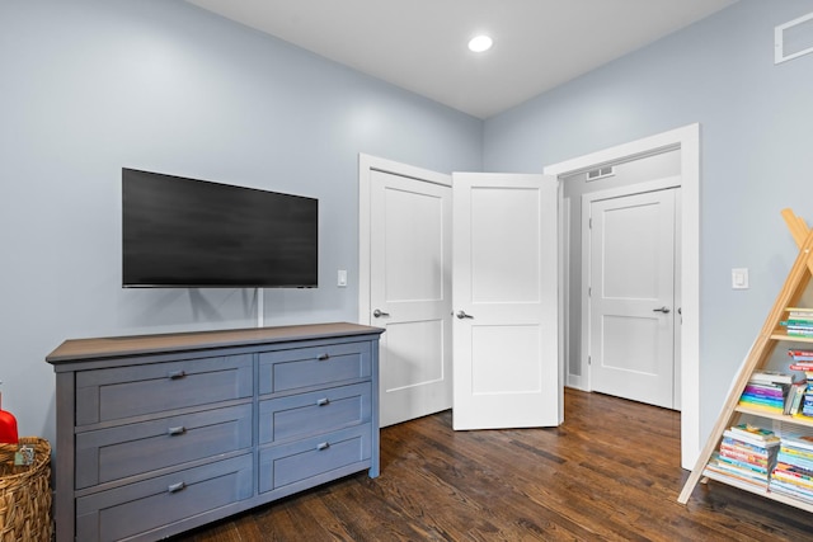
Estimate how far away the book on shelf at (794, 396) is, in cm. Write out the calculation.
Edge pixels: (797, 381), (792, 416)
True size ≈ 15.7 cm
Apparent size = √((797 - 792)² + (416 - 381)²) = 35 px
Focal length ≈ 410 px
Distance from the camera = focal length × true size / apparent size = 410 × 15.7 / 35 = 183.9 cm
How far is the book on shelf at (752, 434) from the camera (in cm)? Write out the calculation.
Edge pixels: (726, 430), (778, 444)
True size ≈ 25.9 cm
Apparent size = √((778 - 726)² + (444 - 430)²) = 54 px
Distance from the camera = focal length × true size / apparent size = 410 × 25.9 / 54 = 196.6 cm
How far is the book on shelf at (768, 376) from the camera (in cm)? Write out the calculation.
Edge pixels: (751, 375), (792, 378)
True size ≈ 19.8 cm
Apparent size = √((792 - 751)² + (378 - 375)²) = 41 px
Distance from the camera = focal length × true size / apparent size = 410 × 19.8 / 41 = 198.0 cm
